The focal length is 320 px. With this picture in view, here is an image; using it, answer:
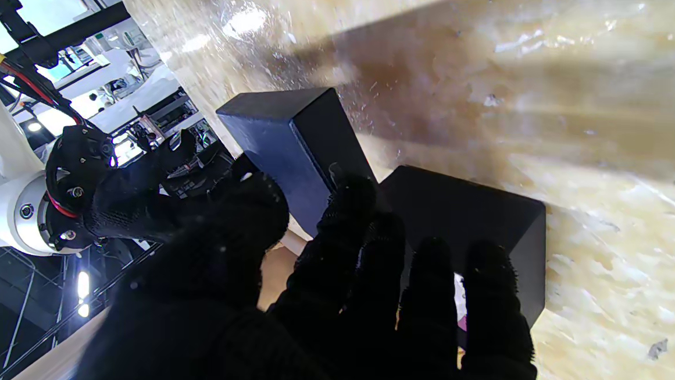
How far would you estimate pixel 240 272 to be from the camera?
2.81 inches

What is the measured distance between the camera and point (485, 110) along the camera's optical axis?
0.646ft

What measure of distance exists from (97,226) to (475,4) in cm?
31.7

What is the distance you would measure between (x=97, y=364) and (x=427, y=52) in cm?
21.2

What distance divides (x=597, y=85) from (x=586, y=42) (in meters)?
0.020

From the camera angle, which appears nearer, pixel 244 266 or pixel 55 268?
pixel 244 266

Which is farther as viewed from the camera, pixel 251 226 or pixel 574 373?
pixel 574 373

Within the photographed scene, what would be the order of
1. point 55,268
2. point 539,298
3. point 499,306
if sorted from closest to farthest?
point 499,306 → point 539,298 → point 55,268

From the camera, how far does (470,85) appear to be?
0.634 ft

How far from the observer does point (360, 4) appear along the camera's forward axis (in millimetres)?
216

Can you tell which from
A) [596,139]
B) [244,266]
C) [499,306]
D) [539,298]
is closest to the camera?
[244,266]

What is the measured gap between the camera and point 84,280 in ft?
13.113

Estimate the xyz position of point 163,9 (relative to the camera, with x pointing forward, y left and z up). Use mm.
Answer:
(529, 289, 298)

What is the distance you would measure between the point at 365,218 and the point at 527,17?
4.70 inches

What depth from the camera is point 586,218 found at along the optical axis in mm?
192

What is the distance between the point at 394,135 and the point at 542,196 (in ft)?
0.403

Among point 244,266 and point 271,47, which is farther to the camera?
point 271,47

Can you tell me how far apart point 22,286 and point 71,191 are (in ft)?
16.586

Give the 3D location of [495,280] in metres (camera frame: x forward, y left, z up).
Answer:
(0.121, -0.060, -0.034)

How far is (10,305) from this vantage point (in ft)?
11.359

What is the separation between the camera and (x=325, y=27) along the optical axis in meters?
0.257

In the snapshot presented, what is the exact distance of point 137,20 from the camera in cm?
70.0

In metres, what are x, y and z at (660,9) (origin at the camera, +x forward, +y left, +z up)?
(0.114, -0.117, 0.065)
